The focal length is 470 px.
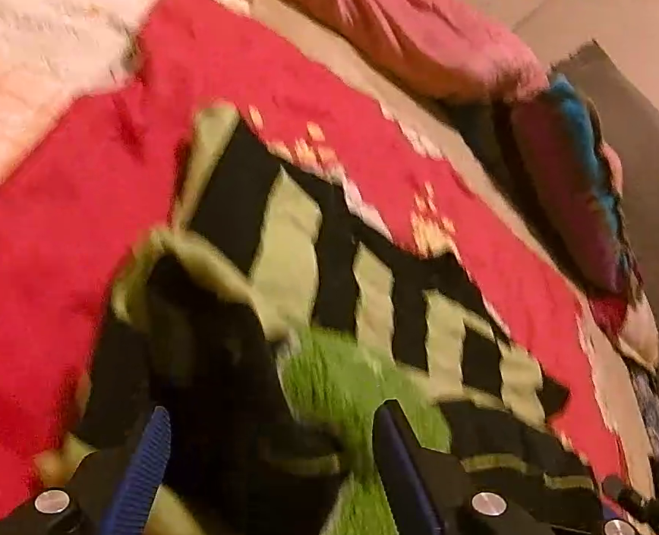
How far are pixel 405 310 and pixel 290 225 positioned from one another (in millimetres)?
124

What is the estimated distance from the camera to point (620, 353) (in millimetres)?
1032

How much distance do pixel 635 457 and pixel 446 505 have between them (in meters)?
0.92

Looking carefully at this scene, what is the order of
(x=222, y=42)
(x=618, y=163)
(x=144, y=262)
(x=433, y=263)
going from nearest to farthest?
(x=144, y=262)
(x=222, y=42)
(x=433, y=263)
(x=618, y=163)

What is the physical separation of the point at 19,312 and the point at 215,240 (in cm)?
10.0

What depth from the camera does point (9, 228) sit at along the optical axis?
16.2 centimetres

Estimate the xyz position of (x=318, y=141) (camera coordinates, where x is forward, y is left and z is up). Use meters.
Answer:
(0.422, 0.008, 0.117)

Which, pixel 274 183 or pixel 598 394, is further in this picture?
pixel 598 394

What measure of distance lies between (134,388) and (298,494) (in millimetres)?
61

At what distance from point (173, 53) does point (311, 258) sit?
0.17m

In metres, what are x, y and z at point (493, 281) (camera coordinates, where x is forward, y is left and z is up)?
(0.550, -0.203, -0.014)

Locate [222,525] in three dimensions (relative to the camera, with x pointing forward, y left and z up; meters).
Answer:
(0.141, 0.035, -0.089)

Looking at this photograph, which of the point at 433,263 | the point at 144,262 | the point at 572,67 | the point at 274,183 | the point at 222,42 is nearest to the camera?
the point at 144,262

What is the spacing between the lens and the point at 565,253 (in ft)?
3.15

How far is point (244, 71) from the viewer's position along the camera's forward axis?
38.3 centimetres

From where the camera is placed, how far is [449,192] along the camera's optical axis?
590 millimetres

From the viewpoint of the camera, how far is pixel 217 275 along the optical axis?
0.13 meters

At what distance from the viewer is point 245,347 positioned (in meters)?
0.13

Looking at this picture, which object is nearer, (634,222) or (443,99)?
(443,99)

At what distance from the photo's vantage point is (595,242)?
917 mm

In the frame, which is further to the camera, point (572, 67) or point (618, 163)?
point (572, 67)

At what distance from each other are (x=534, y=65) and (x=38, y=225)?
107.2 cm

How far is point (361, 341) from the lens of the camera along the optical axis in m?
0.28
